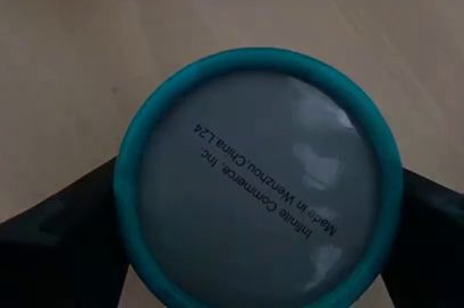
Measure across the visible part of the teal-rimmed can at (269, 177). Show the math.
True size ≈ 6.2 cm
Edge pixels: (114, 177), (402, 177)
Size in pixels = 402 − 114 = 288 px
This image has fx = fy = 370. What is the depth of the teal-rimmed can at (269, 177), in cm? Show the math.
Distance = focal length × true size ÷ size in pixels = 370 × 6.2 ÷ 288 = 8.0 cm
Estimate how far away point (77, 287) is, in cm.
6.3
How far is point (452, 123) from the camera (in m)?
0.14
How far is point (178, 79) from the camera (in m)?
0.08
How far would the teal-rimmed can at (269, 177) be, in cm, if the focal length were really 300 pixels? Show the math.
Distance = focal length × true size ÷ size in pixels = 300 × 6.2 ÷ 288 = 6.5 cm
